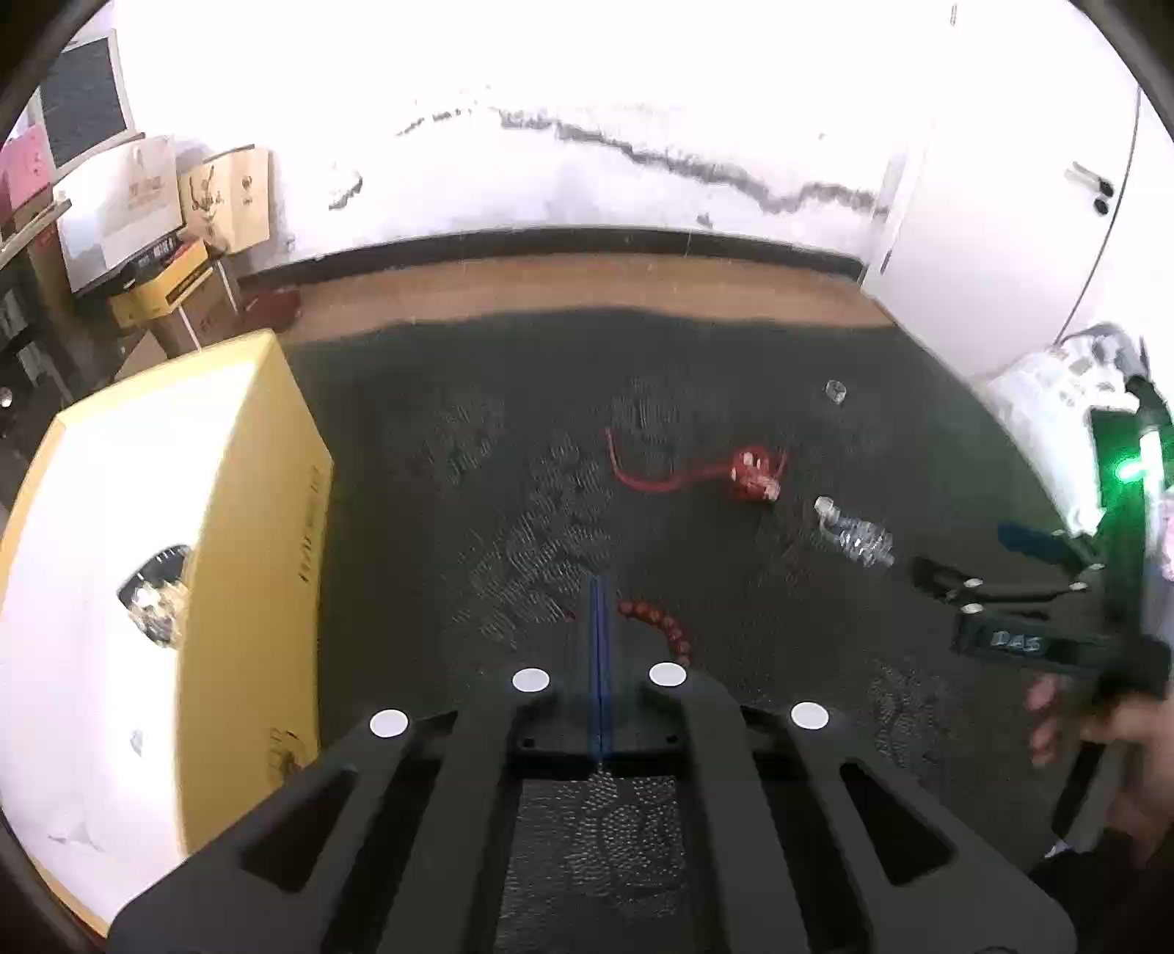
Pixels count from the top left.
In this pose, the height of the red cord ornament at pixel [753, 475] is 2.0 centimetres.
